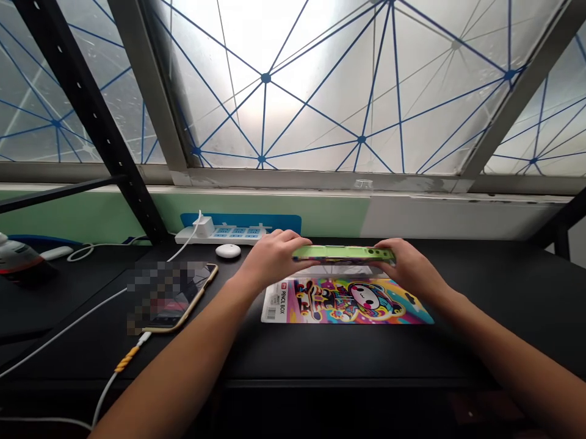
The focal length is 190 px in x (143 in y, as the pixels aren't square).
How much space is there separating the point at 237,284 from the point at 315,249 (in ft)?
0.48

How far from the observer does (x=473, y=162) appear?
532 mm

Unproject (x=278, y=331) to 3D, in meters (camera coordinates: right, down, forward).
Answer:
(-0.023, 0.246, 0.321)

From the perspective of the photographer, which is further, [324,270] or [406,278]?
[324,270]

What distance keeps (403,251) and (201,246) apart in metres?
0.47

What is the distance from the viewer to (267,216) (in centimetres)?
57.5

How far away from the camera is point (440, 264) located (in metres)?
0.64

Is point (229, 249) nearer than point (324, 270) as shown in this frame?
Yes

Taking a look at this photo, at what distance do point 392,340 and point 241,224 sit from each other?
1.562 feet

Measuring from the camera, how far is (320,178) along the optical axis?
0.56 metres

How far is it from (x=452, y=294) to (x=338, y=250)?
180 millimetres

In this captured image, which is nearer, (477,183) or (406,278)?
(406,278)

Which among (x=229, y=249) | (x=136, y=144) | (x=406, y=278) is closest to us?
(x=406, y=278)

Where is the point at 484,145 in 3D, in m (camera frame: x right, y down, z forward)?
(0.508, -0.263, 0.504)

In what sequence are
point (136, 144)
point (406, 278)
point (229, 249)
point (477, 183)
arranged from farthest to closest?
point (477, 183) > point (136, 144) > point (229, 249) > point (406, 278)

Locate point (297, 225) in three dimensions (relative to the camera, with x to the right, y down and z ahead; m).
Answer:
(0.015, 0.025, 0.574)

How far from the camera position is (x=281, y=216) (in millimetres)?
567

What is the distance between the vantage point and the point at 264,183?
1.838ft

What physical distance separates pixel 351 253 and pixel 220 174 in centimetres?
44.7

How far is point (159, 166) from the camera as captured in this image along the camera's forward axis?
582 mm

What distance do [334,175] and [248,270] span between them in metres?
0.43

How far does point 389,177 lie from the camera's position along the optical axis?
567 mm

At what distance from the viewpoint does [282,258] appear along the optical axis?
29.4 cm
